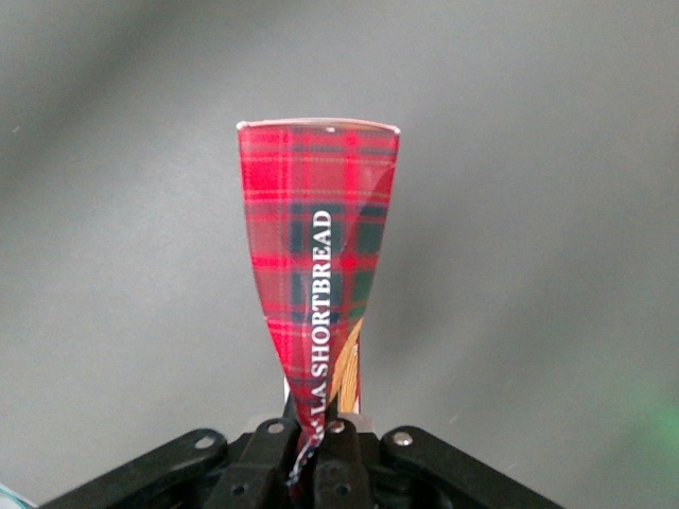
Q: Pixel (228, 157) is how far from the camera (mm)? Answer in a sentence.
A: The distance between the lens and pixel (228, 157) is 438 mm.
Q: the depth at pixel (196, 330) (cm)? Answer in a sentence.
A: The distance from the camera to pixel (196, 330) is 46.6 cm.
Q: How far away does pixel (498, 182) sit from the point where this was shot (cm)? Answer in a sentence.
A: Seen from the camera, pixel (498, 182) lies at a depth of 47.8 cm.
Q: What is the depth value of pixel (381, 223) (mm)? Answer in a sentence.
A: The distance between the lens and pixel (381, 223) is 113 mm.
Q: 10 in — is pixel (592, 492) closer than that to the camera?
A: nope
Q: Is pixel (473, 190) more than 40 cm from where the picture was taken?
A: yep
